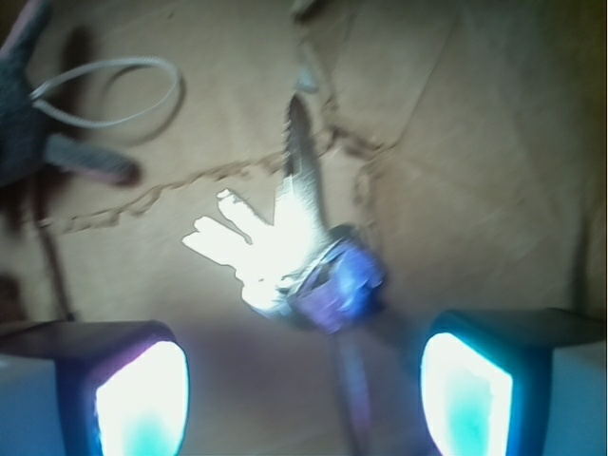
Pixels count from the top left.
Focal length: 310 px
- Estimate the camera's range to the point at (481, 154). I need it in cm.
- 9.3cm.
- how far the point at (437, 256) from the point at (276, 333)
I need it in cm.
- 5.4cm.
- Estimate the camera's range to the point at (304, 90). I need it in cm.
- 9.9cm.
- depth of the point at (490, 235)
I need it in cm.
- 9.2cm.
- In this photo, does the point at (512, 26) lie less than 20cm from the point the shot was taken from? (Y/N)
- Y.
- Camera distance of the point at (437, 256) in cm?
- 9.4cm.
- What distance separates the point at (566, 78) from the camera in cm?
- 8.2cm.
